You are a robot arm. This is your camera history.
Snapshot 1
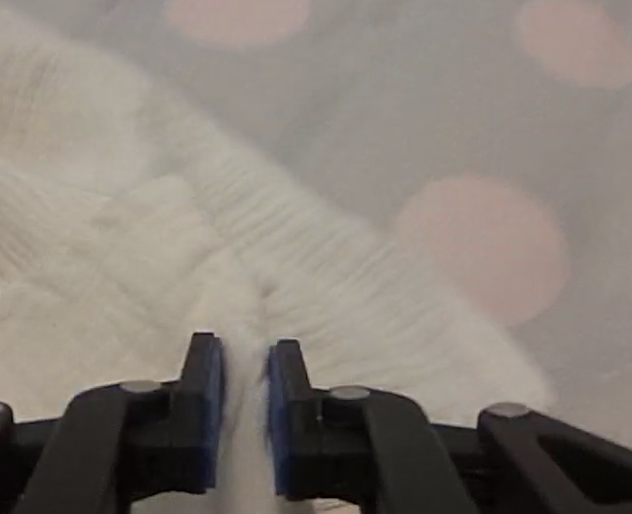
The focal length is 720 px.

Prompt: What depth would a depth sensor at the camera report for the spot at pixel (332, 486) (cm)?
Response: Roughly 9.6 centimetres from the viewpoint.

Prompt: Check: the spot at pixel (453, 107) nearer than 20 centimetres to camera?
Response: No

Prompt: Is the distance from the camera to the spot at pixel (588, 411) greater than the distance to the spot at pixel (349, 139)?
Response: No

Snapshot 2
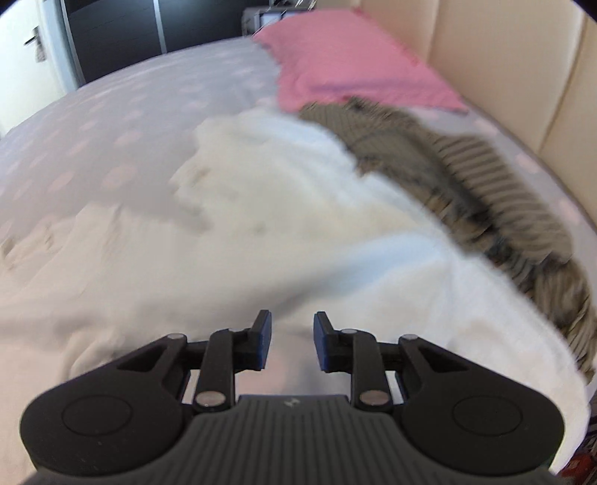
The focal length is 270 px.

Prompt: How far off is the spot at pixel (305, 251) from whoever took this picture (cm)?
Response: 28.8 centimetres or so.

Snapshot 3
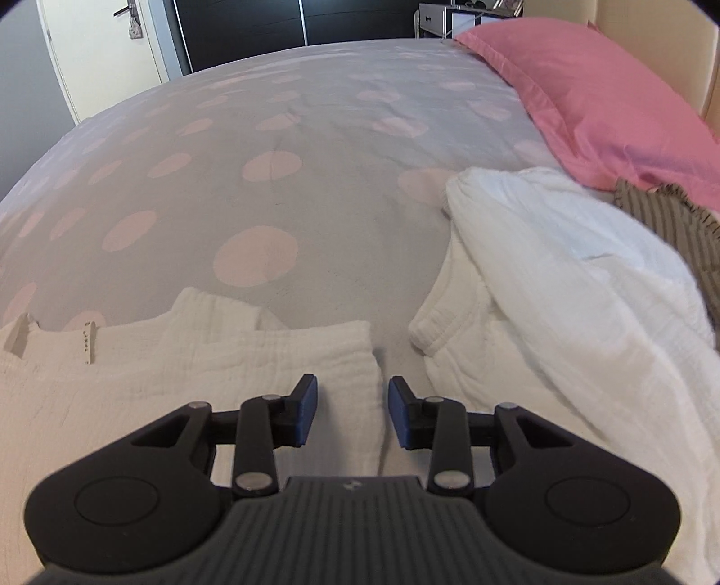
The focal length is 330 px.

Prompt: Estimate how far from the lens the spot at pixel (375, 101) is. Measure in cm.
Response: Estimated at 47.0 centimetres.

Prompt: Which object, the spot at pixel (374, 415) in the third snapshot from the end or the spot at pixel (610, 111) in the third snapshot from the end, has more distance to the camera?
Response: The spot at pixel (610, 111) in the third snapshot from the end is the more distant one.

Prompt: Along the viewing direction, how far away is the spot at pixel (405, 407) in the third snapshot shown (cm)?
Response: Roughly 10.2 centimetres from the viewpoint.

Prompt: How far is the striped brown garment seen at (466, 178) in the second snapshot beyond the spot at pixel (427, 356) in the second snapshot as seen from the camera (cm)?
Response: Roughly 18.5 centimetres farther from the camera.

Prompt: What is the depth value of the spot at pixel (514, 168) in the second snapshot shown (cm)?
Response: The spot at pixel (514, 168) in the second snapshot shown sits about 44.3 centimetres away.

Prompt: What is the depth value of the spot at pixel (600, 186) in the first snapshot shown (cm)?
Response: 32.0 centimetres.

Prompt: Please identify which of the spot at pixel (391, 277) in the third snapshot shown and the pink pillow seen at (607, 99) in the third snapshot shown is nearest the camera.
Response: The spot at pixel (391, 277) in the third snapshot shown is closer.

